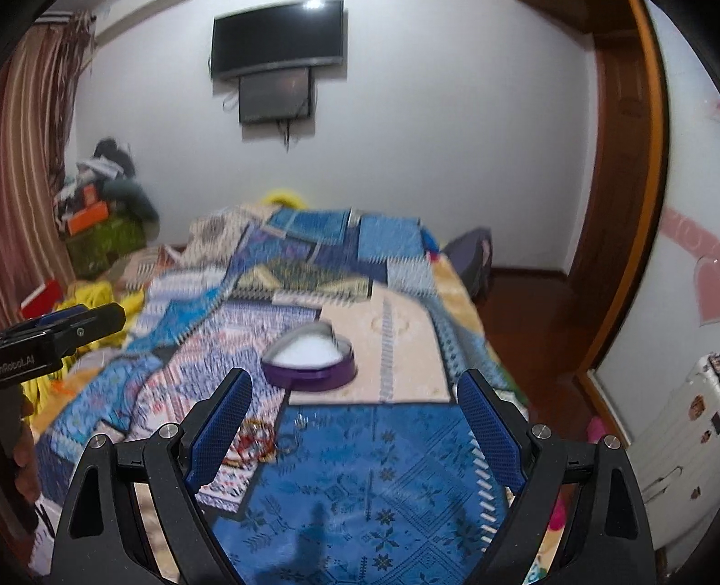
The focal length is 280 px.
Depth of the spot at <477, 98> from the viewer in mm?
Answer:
1214 mm
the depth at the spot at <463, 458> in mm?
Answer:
191 mm
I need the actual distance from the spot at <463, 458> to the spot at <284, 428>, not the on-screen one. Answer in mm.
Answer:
164 mm
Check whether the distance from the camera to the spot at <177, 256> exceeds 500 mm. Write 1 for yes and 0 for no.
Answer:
1
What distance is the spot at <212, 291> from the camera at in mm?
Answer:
449 mm
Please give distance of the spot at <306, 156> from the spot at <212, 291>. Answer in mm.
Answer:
1198 mm
